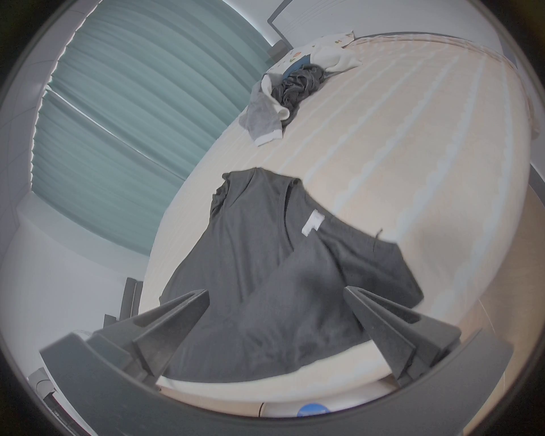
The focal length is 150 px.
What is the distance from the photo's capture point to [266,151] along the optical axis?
366 millimetres

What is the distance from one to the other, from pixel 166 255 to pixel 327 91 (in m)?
0.907

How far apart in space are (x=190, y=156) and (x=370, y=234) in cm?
178.5

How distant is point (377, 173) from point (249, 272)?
0.743 feet

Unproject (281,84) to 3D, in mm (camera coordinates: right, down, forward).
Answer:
(27, -406, 352)

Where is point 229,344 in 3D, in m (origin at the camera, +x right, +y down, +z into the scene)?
(-0.062, 0.185, 0.171)

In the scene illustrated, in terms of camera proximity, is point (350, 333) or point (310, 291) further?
point (310, 291)

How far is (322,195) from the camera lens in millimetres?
199

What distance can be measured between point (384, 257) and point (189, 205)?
778mm

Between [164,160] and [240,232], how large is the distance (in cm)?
169.2

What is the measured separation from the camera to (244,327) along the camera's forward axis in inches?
6.71

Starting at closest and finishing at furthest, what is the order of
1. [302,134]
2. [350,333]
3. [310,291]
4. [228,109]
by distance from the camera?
[350,333] < [310,291] < [302,134] < [228,109]

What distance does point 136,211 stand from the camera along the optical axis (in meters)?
1.537

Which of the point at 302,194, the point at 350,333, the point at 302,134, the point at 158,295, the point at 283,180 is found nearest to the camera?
the point at 350,333

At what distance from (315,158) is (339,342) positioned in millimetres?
257

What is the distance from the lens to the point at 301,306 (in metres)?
0.142

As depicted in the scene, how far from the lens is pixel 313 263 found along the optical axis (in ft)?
0.517

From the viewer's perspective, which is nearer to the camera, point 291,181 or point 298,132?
point 291,181

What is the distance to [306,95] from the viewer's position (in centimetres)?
37.4

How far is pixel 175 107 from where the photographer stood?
1.064 metres

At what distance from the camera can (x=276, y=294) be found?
17.1cm

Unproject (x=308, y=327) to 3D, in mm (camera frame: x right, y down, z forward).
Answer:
(37, 110, 125)

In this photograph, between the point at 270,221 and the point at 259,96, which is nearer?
the point at 270,221
